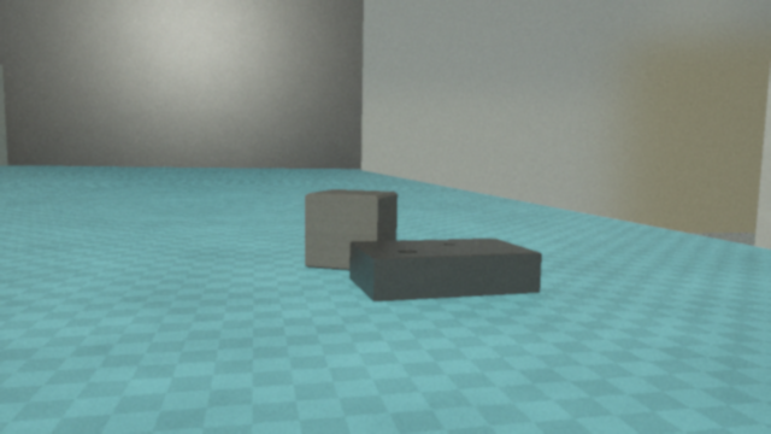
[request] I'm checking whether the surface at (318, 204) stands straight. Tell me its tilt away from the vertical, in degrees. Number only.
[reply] 0
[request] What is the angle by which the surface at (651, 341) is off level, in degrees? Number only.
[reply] 0
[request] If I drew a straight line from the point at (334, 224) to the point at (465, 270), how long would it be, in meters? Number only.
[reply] 0.077
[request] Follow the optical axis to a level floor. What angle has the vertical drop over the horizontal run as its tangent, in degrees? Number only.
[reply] 6
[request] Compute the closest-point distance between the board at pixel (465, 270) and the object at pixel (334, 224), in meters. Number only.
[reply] 0.008
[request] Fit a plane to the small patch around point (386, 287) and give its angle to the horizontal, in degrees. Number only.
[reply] 90
